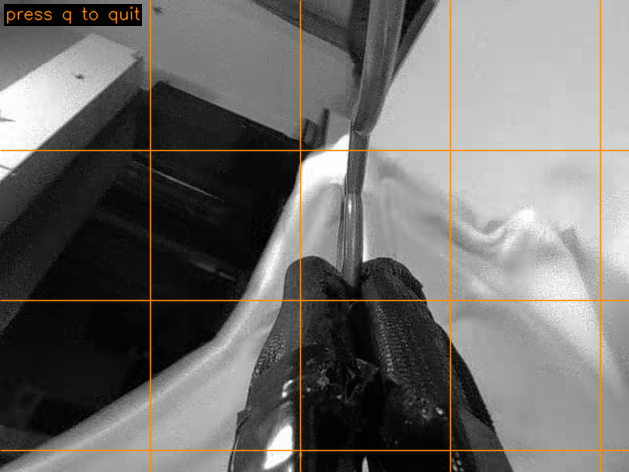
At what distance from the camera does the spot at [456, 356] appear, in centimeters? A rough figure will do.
7 cm.
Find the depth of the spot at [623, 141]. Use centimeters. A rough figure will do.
18 cm.
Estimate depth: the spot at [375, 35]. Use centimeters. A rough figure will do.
8 cm.
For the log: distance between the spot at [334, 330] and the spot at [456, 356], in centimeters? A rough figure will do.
2 cm.
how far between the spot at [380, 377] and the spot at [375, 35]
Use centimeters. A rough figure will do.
6 cm.
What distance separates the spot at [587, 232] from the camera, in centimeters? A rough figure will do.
18 cm.
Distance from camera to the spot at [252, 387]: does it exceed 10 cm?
No.
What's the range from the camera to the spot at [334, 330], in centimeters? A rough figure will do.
6 cm.
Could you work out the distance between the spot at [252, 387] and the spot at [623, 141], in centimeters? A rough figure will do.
20 cm.
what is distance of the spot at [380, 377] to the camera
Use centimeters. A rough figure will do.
6 cm.
